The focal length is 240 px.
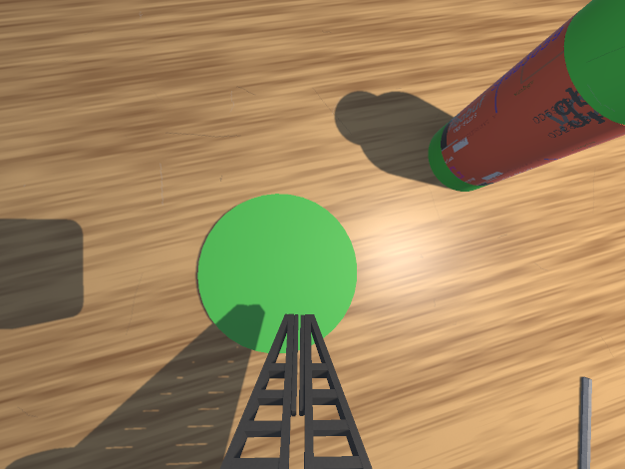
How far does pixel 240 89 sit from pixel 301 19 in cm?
7.2

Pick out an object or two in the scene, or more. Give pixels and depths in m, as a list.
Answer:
- hex key (585, 426): 0.167 m
- bottle (544, 103): 0.101 m
- coaster (276, 269): 0.156 m

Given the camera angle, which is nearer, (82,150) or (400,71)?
(82,150)

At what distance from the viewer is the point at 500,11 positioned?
200 mm

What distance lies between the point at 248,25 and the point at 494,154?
184 mm

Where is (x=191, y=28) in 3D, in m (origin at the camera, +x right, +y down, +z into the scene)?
(-0.084, -0.143, 0.171)

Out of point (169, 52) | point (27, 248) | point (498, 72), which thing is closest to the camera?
point (27, 248)

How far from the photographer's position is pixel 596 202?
19.1cm

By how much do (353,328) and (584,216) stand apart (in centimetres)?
19.8

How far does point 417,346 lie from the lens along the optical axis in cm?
16.4

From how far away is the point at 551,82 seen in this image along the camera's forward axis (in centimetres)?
9.7

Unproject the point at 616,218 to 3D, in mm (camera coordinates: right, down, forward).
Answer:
(236, -12, 191)

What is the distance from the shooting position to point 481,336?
0.556ft

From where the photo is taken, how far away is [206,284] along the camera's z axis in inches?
5.91

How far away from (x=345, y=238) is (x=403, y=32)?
0.167 meters

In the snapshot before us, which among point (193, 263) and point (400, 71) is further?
point (400, 71)

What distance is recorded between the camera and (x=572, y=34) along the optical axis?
0.090 metres

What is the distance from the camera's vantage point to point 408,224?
0.172m
